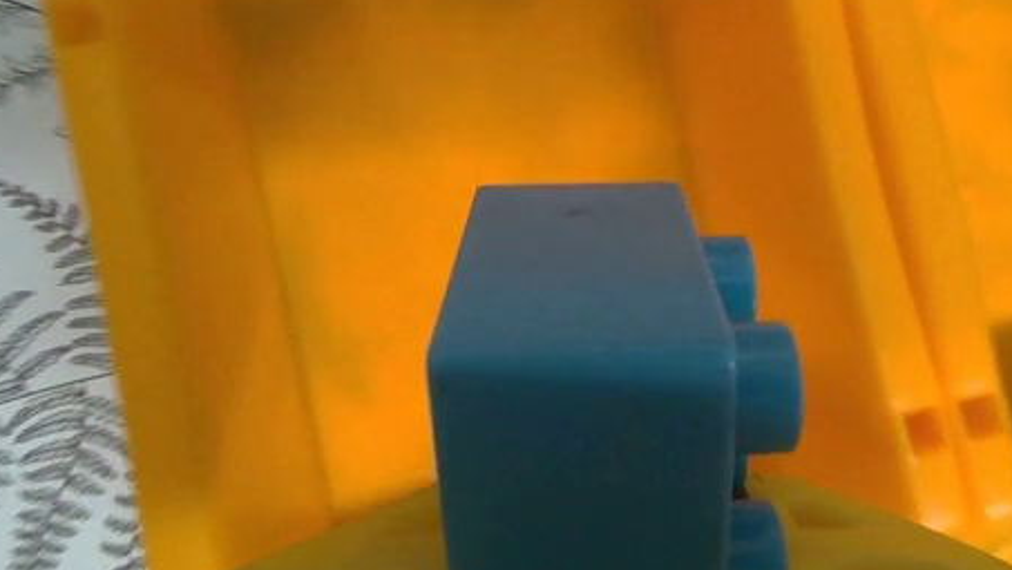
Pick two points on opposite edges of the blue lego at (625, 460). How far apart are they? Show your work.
Physical size ~ 2.0 cm
Edge pixels: (438, 460), (742, 460)
Size in the image = 742 - 438 = 304 px
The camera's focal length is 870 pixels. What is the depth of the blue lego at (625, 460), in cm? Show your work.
Depth = focal length * physical size / size in the image = 870 * 2.0 / 304 = 5.7 cm
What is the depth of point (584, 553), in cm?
6.0
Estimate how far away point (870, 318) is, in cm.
14.4
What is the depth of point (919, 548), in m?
0.073
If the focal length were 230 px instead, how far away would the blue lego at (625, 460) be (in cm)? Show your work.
Depth = focal length * physical size / size in the image = 230 * 2.0 / 304 = 1.5 cm
